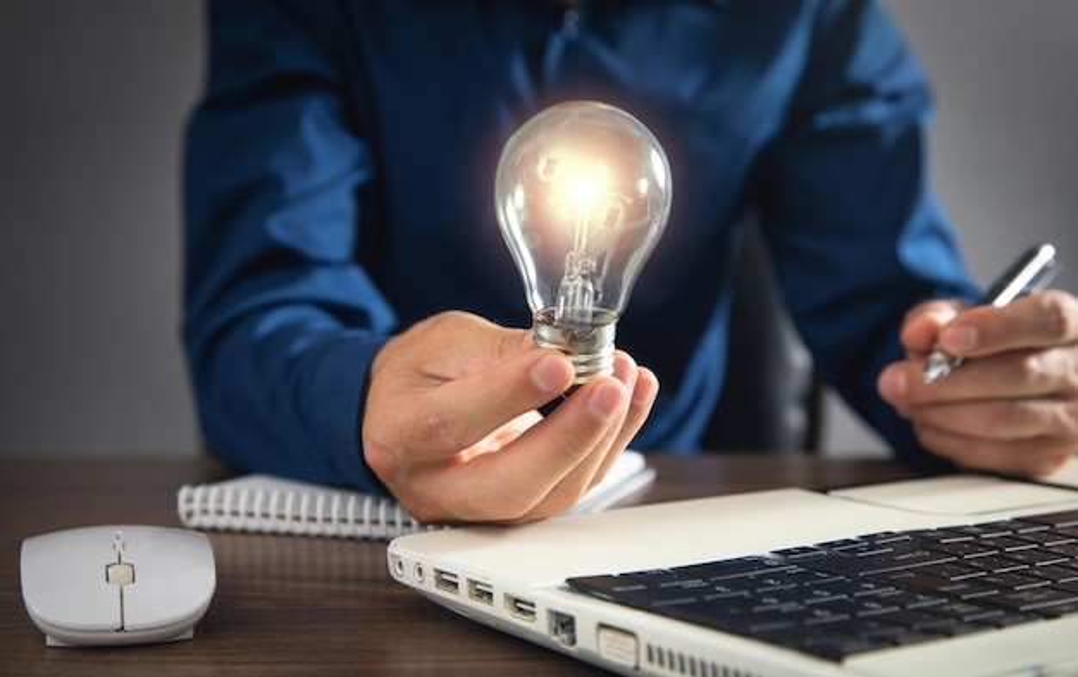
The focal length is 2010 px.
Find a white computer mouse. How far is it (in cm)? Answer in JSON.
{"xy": [117, 584], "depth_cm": 64.8}
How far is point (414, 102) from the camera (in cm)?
110.6
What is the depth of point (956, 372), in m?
0.910
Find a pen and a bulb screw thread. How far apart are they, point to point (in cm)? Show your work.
Pen: at (1003, 295), depth: about 91.0 cm
Bulb screw thread: at (579, 345), depth: about 66.2 cm
Gap across the image: about 19.8 cm
Depth gap = 91.0 - 66.2 = 24.8 cm
Distance = sqrt(gap across the image^2 + depth gap^2) = sqrt(19.8^2 + 24.8^2) = 31.7 cm
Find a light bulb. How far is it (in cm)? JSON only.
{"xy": [581, 223], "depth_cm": 71.1}
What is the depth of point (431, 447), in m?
0.714
